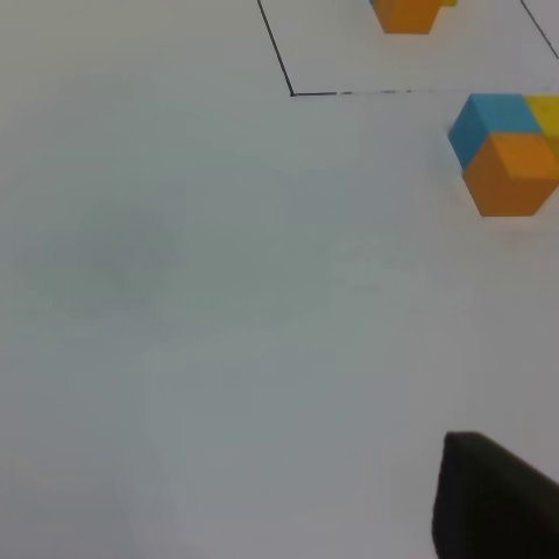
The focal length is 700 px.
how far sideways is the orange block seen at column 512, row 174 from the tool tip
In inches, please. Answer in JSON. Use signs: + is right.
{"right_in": 7.8}
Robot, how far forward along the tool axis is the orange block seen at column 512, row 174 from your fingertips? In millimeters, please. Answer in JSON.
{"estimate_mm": 334}
